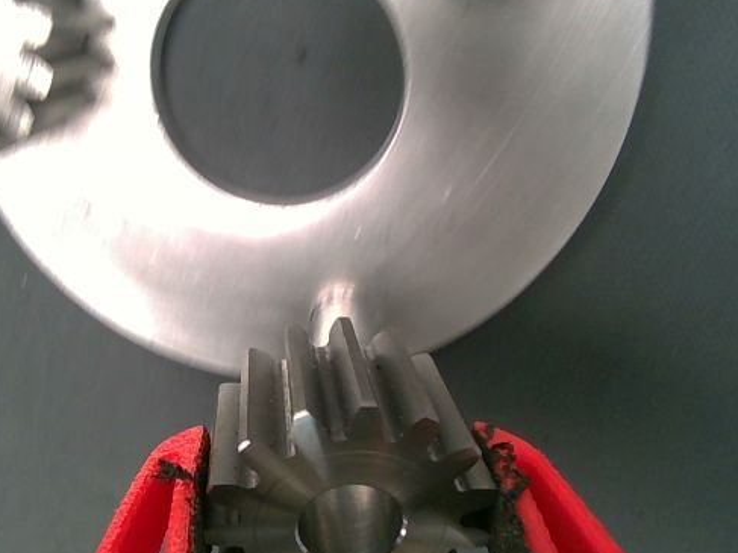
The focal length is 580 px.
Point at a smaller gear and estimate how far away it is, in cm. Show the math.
Location: (350, 479)
Opposite edges: (209, 470), (487, 470)
Span in the image = 487 − 209 = 278 px
Physical span ≈ 3.9 cm
Distance = focal length × physical span / span in the image = 580 × 3.9 / 278 = 8.1 cm
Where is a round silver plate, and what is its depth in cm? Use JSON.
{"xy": [526, 65], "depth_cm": 11.5}
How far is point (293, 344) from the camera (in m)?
0.092
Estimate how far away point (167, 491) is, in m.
0.079
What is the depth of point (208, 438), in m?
0.090
